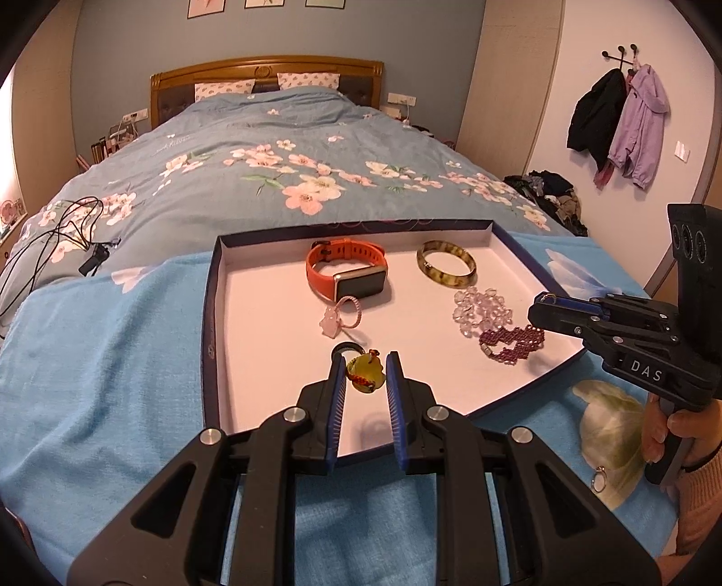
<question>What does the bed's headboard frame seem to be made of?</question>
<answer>Wood</answer>
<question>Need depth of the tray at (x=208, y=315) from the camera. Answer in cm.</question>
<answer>15.2cm</answer>
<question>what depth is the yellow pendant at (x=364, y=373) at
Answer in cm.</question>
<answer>12.8cm</answer>
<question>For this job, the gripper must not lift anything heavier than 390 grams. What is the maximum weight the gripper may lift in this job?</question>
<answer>390 grams</answer>
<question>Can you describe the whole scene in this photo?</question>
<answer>A shallow white box with a dark rim sits on a bed and holds small accessories such as a watch, a bracelet and strings of beads. Black gripper jaws reach in from the bottom, and a hand holds another black gripper at the right. Behind are floral bedding, pillows, and jackets hanging on a wall.</answer>
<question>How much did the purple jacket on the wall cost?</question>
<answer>I can't tell its price from the photo.</answer>
